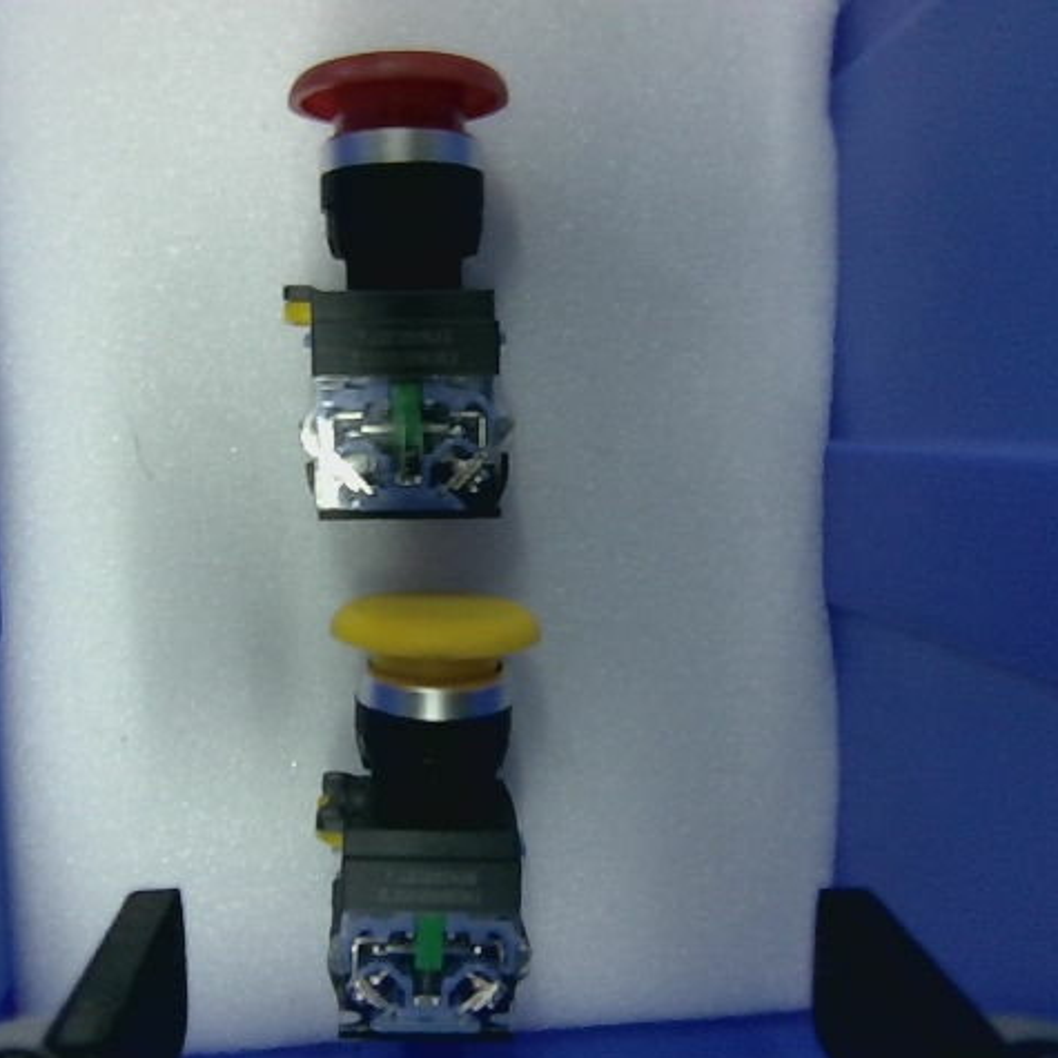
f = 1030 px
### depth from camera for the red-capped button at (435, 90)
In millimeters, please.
168 mm.

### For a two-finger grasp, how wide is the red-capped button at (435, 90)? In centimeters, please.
1.1 cm.

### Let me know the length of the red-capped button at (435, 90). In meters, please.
0.036 m.

